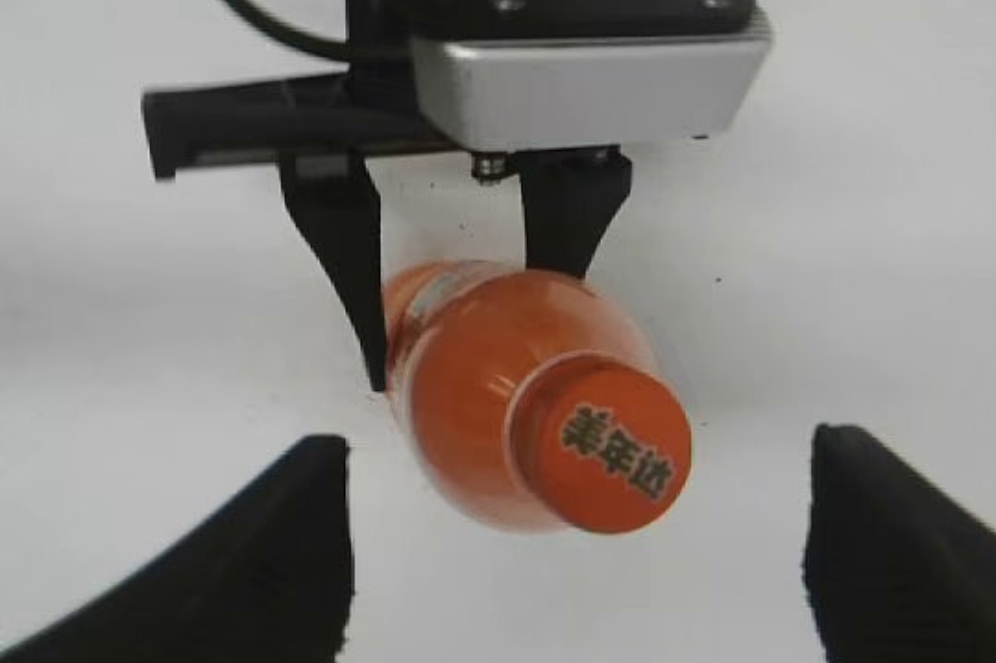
(1) How far must the fingertips go to be at the orange cap at pixel [616, 446]? [inches]
Solution: Looks like 1.3 in.
